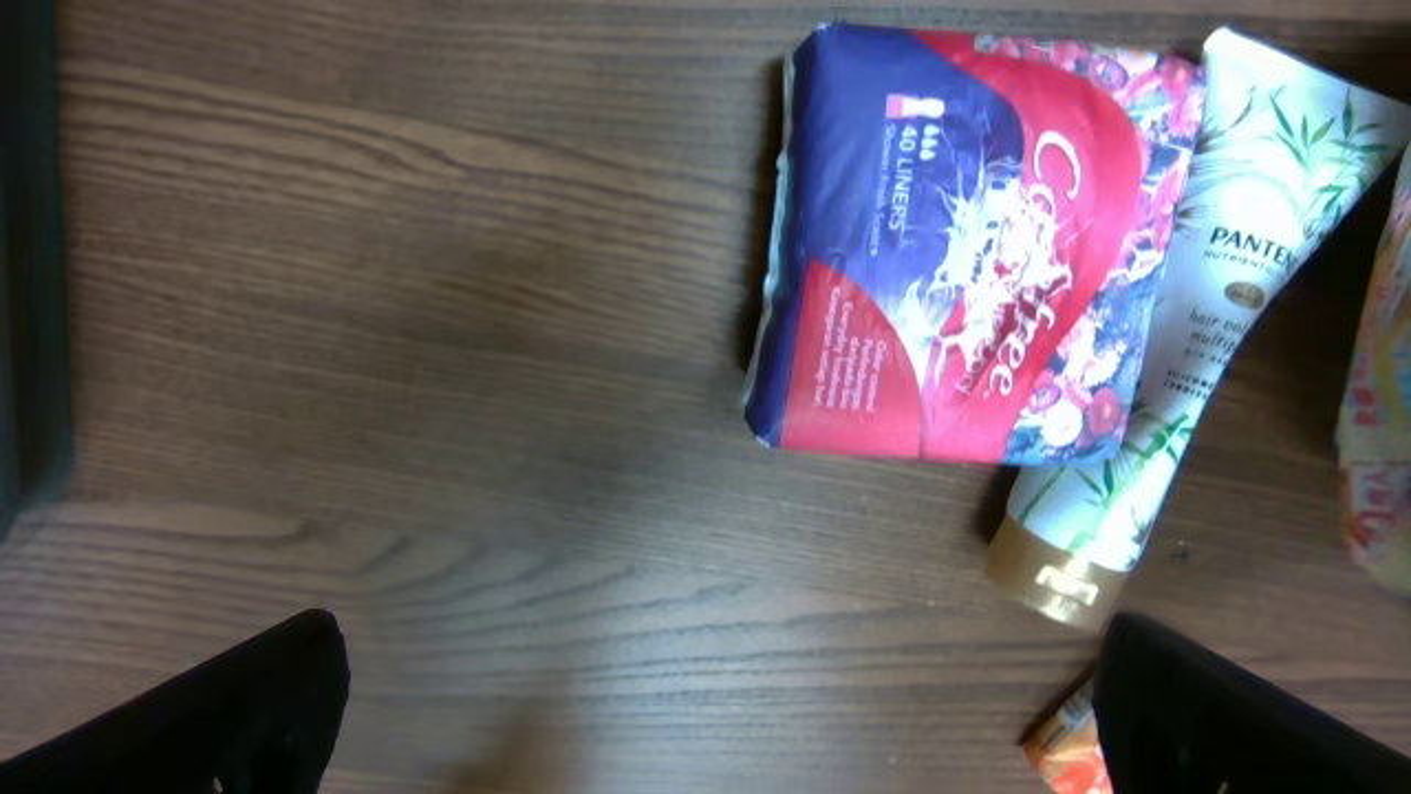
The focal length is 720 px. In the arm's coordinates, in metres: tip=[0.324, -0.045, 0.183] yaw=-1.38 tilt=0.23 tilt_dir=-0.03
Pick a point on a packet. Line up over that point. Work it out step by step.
Packet: pixel (986, 155)
Where the gripper would land: (680, 370)
Error right in the picture ≈ 0.089 m
Error up in the picture ≈ 0.076 m
Picture right, in the arm's axes = (cos(yaw), sin(yaw)) = (cos(-1.38), sin(-1.38)) = (0.190, -0.982)
Picture up, in the arm's axes = (-sin(yaw), cos(yaw)) = (0.982, 0.190)
Move = error right * picture right + error up * picture up = 0.089 * (0.190, -0.982) + 0.076 * (0.982, 0.190) = (0.092, -0.073) m
Target = tip + move = (0.324, -0.045) + (0.092, -0.073) = (0.416, -0.118) m
Length of the move = sqrt(0.092^2 + (-0.073)^2) = 0.117 m
Lined up before moving (within 0.02 m)? 0.117 >= 0.02, so no
